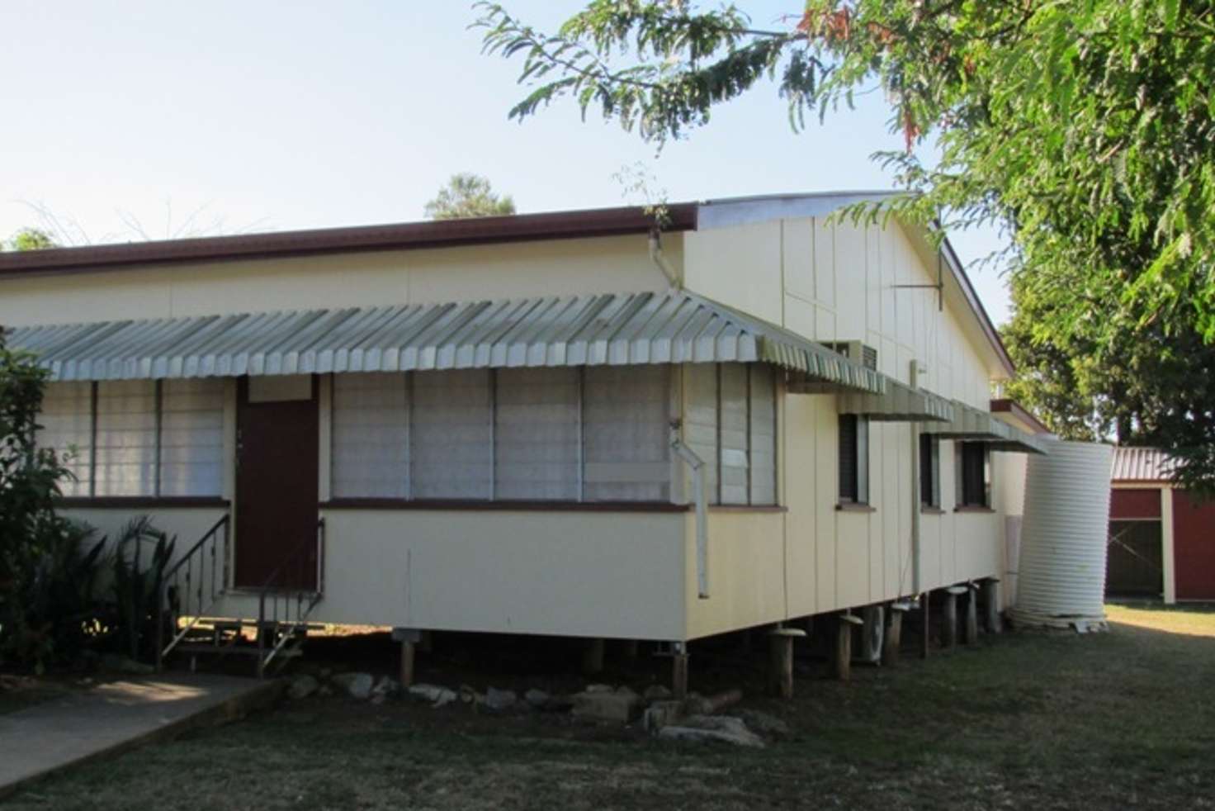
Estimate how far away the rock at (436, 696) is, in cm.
1123.4
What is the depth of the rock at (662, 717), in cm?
1022.7
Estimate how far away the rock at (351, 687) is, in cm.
1140.6
